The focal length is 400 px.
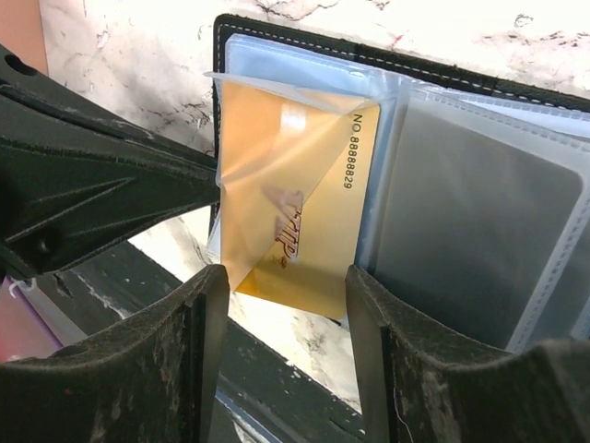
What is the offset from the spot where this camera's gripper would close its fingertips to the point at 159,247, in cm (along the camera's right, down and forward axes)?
(-7.5, -0.5, 8.2)

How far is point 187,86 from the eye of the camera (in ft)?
0.577

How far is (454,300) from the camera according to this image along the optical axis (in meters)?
0.127

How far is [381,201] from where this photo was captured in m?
0.133

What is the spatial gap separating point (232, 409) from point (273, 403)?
0.122ft

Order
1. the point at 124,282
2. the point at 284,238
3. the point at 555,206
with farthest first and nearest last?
the point at 124,282, the point at 284,238, the point at 555,206

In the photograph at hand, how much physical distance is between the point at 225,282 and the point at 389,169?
6.9 centimetres

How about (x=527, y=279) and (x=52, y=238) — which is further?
(x=52, y=238)

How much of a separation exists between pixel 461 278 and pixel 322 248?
0.161 ft

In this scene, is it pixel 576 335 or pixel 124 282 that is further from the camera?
pixel 124 282

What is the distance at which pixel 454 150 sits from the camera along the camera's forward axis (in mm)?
114

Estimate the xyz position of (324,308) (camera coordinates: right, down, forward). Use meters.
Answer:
(0.012, 0.034, 0.158)

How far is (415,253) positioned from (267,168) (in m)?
0.058

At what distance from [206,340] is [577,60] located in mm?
120

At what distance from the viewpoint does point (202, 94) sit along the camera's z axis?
0.172 metres

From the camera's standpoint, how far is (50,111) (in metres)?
0.131

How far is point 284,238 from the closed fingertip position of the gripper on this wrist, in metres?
0.014

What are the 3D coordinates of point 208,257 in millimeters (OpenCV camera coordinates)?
(-44, 19, 206)

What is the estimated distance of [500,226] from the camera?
0.366 feet

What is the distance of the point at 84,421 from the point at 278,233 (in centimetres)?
10.1

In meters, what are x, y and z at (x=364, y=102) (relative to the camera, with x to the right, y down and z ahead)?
(0.021, -0.036, 0.121)

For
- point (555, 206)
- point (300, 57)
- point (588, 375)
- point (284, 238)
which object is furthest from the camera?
point (284, 238)

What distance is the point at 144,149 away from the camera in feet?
0.469

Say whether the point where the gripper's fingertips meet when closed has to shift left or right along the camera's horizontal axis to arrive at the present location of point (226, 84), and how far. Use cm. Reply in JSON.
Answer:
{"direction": "left", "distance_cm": 2.0}

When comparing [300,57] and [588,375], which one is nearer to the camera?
[588,375]

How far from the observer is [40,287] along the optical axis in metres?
0.365

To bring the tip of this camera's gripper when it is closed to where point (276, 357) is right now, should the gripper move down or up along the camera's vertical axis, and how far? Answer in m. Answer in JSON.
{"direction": "down", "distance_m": 0.049}
